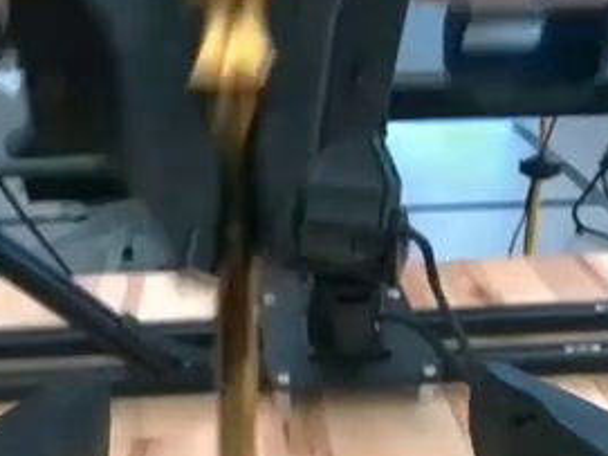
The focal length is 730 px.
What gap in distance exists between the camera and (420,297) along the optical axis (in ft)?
2.11

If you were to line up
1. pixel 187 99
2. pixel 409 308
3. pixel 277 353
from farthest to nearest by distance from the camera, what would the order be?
1. pixel 409 308
2. pixel 277 353
3. pixel 187 99

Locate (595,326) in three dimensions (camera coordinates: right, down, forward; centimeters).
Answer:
(23.2, 8.0, 60.5)

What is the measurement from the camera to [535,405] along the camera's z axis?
0.09m

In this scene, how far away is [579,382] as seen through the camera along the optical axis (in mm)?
558

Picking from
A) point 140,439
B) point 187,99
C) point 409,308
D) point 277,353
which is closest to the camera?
point 187,99

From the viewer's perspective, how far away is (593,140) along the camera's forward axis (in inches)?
127.81

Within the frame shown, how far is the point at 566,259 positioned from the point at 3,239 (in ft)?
1.71

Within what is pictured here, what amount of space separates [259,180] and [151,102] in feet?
0.07

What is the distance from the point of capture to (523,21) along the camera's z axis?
0.18 m

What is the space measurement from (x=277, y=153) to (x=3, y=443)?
52 millimetres

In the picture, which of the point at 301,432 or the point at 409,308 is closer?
the point at 301,432

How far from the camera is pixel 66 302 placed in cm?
47.9

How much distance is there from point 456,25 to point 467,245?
2335mm

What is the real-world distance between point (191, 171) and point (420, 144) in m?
3.25

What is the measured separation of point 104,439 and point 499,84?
0.12 m

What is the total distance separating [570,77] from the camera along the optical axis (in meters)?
0.18

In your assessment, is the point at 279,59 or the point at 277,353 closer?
the point at 279,59

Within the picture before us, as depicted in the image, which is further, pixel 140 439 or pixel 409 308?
pixel 409 308

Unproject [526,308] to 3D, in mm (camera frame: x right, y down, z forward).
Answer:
(180, 67, 613)

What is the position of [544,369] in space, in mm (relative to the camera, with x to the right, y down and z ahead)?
(179, 107, 563)

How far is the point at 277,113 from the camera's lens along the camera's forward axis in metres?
0.10

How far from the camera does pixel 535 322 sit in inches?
23.65
